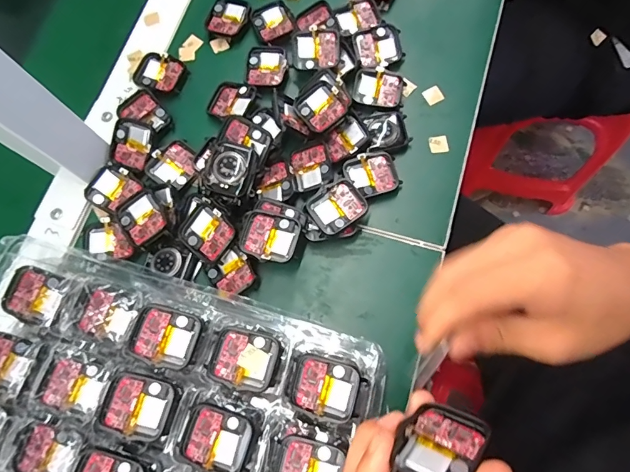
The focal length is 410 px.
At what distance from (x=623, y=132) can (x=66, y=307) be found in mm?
1099

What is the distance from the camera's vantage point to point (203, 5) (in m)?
0.421

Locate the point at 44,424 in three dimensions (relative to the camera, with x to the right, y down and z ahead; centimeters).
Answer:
(-18.1, 12.7, 28.5)

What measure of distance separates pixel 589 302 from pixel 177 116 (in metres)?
0.356

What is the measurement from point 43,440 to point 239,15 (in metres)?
0.387

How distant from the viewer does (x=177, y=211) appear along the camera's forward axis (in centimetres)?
34.4

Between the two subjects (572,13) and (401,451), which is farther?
(572,13)

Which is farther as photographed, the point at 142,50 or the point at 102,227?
the point at 142,50

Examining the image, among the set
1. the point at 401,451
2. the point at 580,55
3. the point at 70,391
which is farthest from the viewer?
the point at 580,55

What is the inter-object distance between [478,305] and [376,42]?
0.922 feet

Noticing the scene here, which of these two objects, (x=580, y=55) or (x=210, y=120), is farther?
(x=580, y=55)

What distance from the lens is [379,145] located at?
1.167 feet

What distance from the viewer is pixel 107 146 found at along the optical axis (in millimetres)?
371

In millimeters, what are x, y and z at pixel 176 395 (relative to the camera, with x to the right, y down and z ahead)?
(-92, 107, 279)

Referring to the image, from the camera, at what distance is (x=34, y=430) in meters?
0.284

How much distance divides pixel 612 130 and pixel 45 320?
1094 millimetres

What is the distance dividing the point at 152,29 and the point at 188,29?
36 millimetres

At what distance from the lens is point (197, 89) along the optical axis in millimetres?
397

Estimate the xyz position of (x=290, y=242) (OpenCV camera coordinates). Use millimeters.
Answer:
(-18, 6, 320)

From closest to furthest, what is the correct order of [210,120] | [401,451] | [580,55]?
1. [401,451]
2. [210,120]
3. [580,55]

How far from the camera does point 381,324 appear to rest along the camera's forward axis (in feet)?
1.052

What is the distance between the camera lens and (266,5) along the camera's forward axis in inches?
16.16

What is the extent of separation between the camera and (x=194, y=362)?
0.937ft
